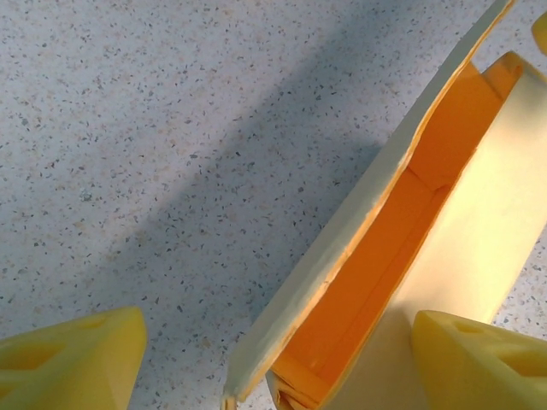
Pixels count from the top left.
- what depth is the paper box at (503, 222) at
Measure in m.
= 0.106
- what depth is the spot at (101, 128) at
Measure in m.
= 0.224
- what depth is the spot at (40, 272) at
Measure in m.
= 0.197
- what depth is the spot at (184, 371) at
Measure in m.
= 0.185
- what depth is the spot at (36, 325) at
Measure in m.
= 0.189
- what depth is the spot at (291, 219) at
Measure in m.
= 0.212
